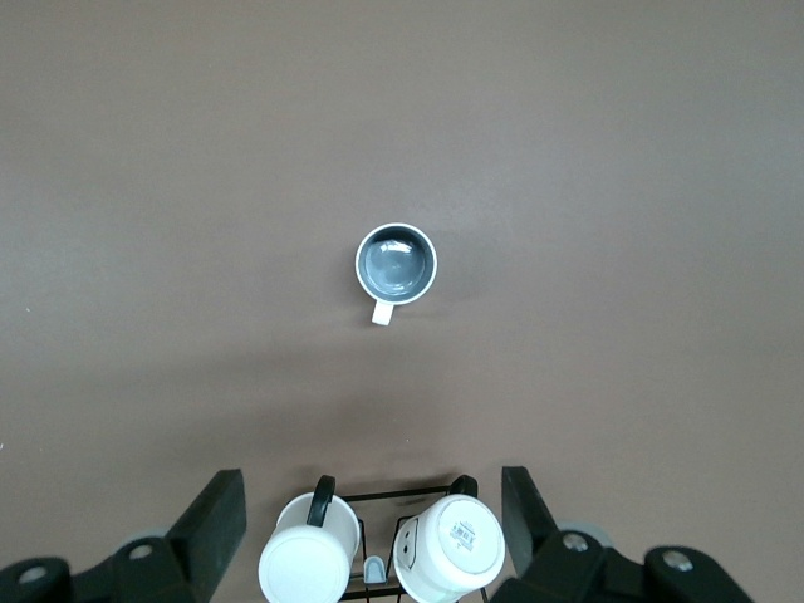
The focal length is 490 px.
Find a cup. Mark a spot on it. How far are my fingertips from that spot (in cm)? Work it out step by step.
Where the fingertips would meet: at (373, 480), depth ~ 16.4 cm
Cup: at (395, 263), depth ~ 52.9 cm
Forward = object depth - fingertip depth = 52.9 - 16.4 = 36.5 cm
Right of the fingertips ~ 0.0 cm
Down from the fingertips ~ -10.3 cm
Distance = sqrt(forward**2 + right**2 + down**2) = sqrt(36.5**2 + 0.0**2 + (-10.3)**2) = 37.9 cm
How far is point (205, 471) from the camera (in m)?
0.599
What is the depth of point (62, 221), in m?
0.572
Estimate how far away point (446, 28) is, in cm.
56.4
